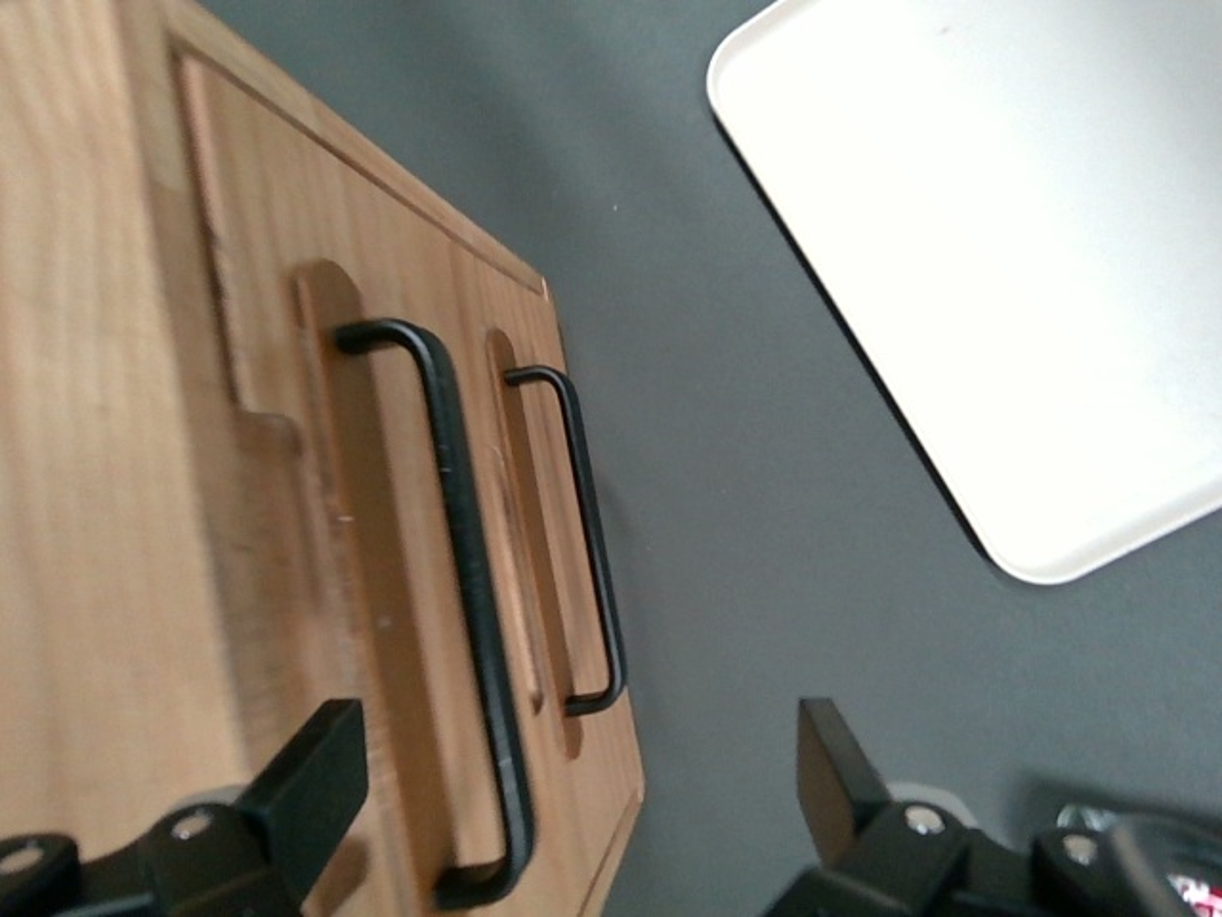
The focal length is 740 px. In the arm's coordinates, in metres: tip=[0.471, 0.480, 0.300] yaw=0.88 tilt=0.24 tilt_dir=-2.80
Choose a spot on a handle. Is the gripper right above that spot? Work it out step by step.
Handle: pixel (468, 887)
Spot straight below the gripper: (711, 539)
Gap right in the picture ≈ -0.041 m
Gap up in the picture ≈ -0.061 m
Picture right, in the arm's axes = (cos(yaw), sin(yaw)) = (cos(0.88), sin(0.88)) = (0.637, 0.771)
Picture up, in the arm's axes = (-sin(yaw), cos(yaw)) = (-0.771, 0.637)
Move = gap right * picture right + gap up * picture up = -0.041 * (0.637, 0.771) + (-0.061) * (-0.771, 0.637) = (0.021, -0.070) m
Goal = tip + move = (0.471, 0.480) + (0.021, -0.070) = (0.492, 0.410) m
Length of the move = sqrt(0.021^2 + (-0.070)^2) = 0.073 m
Lined up (within 0.02 m)? 0.073 >= 0.02, so no
